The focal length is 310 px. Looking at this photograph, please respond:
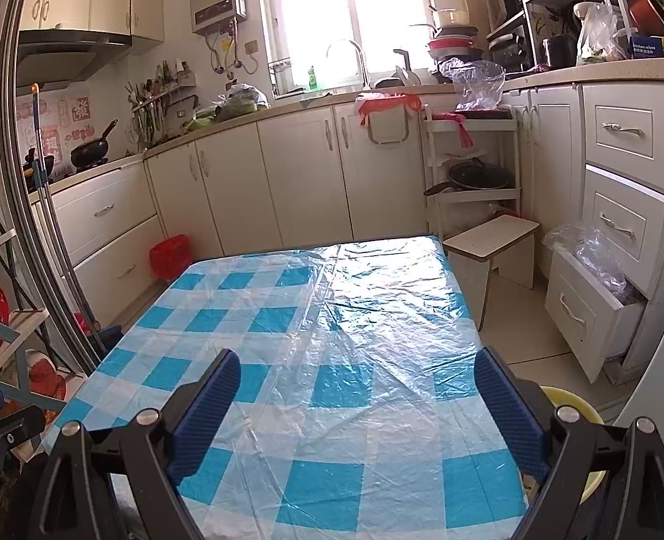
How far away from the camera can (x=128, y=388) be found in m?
0.303

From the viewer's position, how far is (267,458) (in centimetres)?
21.0

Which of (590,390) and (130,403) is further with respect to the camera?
(590,390)

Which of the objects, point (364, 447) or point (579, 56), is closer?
point (364, 447)

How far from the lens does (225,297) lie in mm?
476

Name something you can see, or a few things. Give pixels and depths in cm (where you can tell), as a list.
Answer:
- plastic bag (601,264): 50.2 cm
- yellow bin (594,486)
- small stool (493,238): 85.9 cm

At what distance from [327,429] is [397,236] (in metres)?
1.309

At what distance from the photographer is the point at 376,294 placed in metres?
0.402

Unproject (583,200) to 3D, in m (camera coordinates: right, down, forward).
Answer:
(0.669, -0.190, 0.611)

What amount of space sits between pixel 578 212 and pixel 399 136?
0.764m

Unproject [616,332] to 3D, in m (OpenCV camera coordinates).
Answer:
(0.594, 0.134, 0.435)

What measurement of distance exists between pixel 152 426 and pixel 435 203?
1.204m

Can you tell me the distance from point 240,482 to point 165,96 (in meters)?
2.243

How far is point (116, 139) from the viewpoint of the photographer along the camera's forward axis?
5.508ft

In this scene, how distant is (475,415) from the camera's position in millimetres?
205

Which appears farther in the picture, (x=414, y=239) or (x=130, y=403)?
(x=414, y=239)

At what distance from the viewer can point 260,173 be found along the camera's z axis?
56.08 inches

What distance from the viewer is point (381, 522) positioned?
5.73 inches
